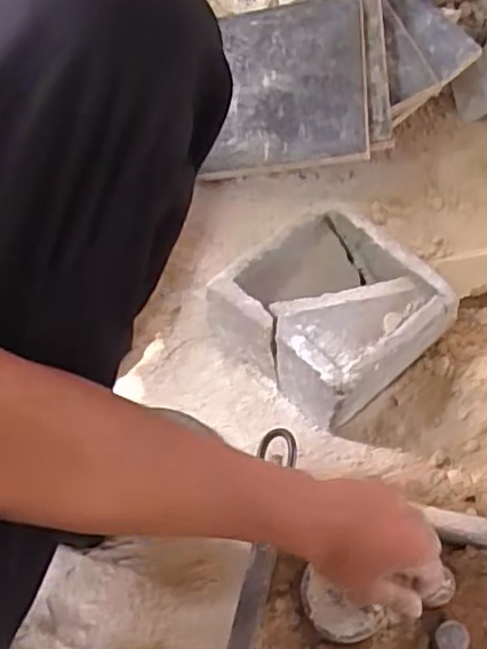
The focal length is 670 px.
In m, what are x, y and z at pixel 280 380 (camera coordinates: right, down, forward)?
(0.046, 0.062, 0.743)

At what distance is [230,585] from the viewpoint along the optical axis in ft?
2.176

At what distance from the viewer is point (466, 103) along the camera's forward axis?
0.982m

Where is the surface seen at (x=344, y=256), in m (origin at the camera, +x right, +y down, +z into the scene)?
(0.126, -0.082, 0.794)

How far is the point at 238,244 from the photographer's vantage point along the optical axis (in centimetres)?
87.5

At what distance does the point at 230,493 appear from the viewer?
39.7cm

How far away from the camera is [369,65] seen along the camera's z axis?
0.870 metres

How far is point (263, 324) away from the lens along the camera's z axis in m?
0.695

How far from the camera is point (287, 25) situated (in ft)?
3.018

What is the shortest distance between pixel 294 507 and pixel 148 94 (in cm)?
26.1

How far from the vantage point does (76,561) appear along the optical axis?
0.686 m

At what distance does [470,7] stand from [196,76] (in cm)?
93.7

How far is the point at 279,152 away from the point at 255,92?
0.106m

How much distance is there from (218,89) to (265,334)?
363 mm

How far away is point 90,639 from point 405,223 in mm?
603

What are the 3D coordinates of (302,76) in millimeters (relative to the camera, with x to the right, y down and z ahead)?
(84, -331, 881)

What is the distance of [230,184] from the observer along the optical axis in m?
0.925

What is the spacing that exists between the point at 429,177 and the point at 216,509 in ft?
2.203
